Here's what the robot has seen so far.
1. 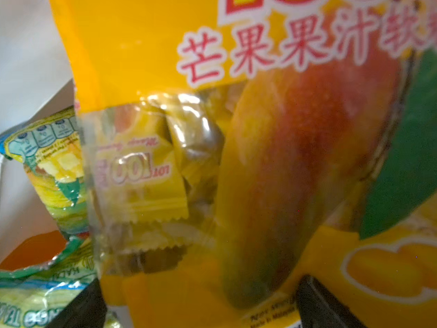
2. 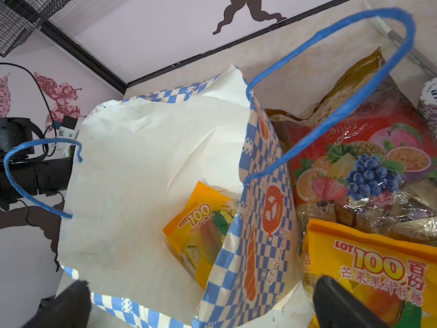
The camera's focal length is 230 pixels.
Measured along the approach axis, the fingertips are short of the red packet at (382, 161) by 7.4 inches.
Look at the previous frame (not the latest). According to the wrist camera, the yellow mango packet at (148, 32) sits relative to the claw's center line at 3.4 inches up.
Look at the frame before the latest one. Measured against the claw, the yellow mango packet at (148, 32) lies left.
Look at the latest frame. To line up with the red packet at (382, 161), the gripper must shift right.
